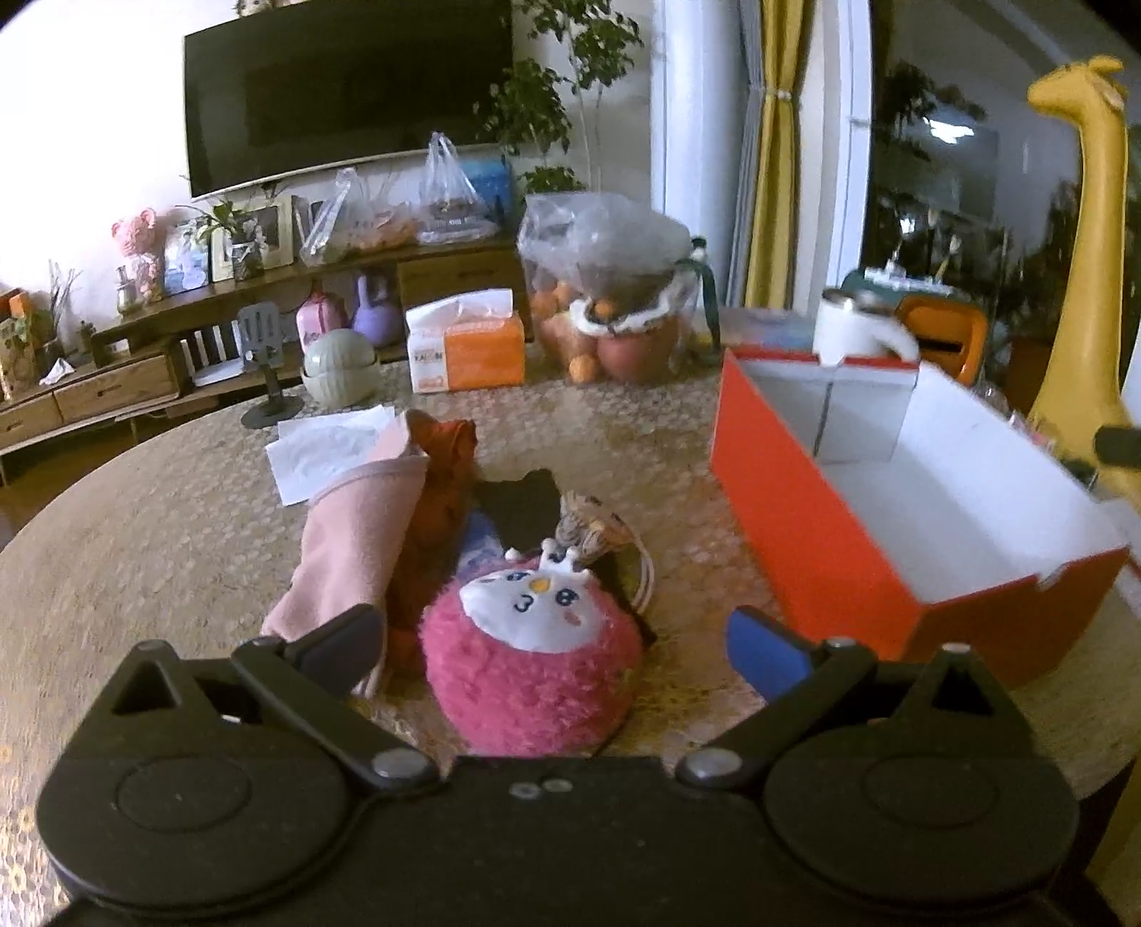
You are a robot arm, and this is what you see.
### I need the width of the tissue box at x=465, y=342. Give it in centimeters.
13 centimeters.

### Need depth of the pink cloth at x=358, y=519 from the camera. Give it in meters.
0.26 meters.

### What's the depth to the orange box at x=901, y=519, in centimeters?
37 centimeters.

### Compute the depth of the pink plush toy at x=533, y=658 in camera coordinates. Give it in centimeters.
20 centimeters.

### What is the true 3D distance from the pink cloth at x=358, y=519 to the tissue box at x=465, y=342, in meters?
0.33 meters.

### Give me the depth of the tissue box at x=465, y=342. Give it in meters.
0.55 meters.

